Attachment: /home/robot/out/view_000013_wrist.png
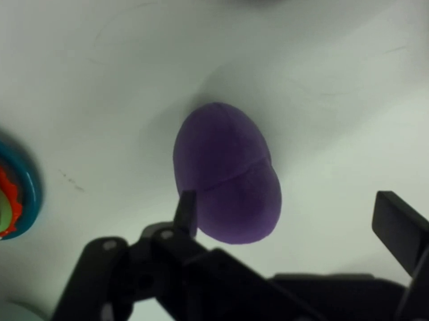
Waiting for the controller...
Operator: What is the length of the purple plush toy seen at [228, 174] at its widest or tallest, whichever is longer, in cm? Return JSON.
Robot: {"answer_cm": 8.5}
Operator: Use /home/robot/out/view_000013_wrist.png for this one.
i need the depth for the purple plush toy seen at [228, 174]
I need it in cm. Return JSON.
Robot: {"answer_cm": 17.6}
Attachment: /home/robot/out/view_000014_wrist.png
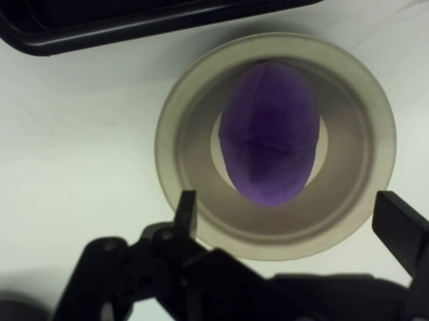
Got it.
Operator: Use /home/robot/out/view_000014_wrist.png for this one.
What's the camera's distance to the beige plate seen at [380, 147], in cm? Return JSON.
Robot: {"answer_cm": 21.8}
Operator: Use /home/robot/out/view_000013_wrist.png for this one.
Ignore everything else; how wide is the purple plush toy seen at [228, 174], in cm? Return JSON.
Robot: {"answer_cm": 5.8}
